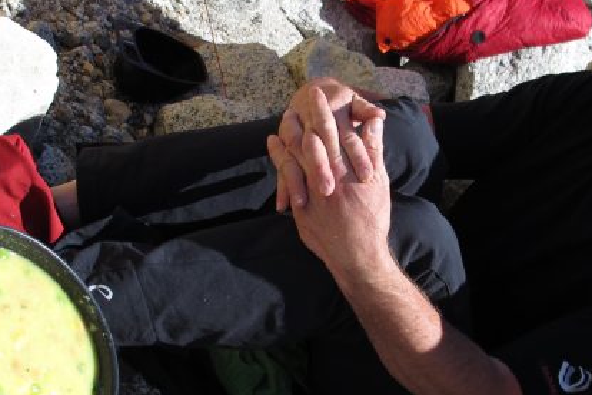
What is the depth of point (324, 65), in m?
3.602
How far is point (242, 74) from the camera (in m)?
3.582
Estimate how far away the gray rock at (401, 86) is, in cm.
386.6
